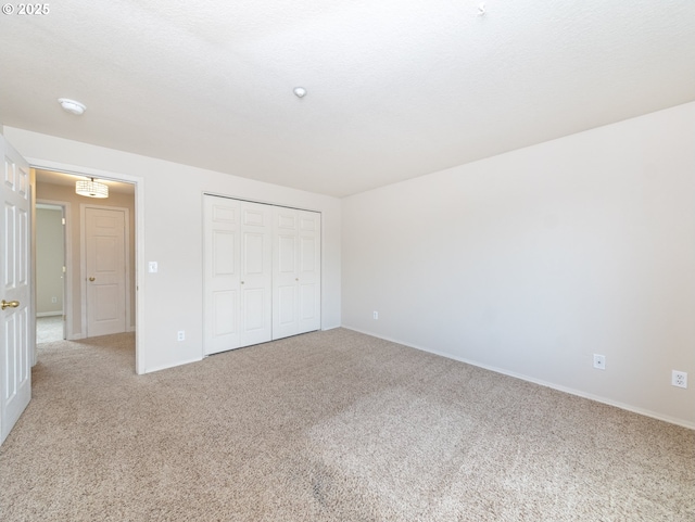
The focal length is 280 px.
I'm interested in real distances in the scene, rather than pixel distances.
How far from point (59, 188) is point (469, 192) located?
5.81m

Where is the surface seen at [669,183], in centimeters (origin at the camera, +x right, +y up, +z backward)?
(245, 59, -210)

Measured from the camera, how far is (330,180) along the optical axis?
155 inches

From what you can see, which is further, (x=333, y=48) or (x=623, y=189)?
(x=623, y=189)

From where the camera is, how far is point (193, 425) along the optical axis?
79.9 inches

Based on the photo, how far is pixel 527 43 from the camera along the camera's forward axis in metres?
1.47

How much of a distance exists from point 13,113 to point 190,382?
8.67 feet

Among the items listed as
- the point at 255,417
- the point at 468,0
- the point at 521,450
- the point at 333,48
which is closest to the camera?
the point at 468,0

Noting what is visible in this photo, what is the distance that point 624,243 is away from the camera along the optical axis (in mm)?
2281

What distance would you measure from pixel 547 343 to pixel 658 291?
36.0 inches

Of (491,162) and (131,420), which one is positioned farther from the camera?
(491,162)

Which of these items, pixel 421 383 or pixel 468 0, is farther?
pixel 421 383

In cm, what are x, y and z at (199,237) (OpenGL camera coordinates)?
(-183, 29, -341)

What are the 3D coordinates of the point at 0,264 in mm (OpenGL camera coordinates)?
(-2264, -21, -1805)

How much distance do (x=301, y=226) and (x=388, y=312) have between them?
6.40 feet

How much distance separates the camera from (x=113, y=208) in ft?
15.1

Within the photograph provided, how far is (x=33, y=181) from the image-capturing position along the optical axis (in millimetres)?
2863

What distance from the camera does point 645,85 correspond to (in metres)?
1.82

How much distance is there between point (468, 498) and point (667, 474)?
1.22m

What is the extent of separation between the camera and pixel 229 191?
368 centimetres

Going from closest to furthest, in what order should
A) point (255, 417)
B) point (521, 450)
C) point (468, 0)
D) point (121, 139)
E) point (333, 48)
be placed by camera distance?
point (468, 0), point (333, 48), point (521, 450), point (255, 417), point (121, 139)

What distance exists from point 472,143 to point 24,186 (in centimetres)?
400

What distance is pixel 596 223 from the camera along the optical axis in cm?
241
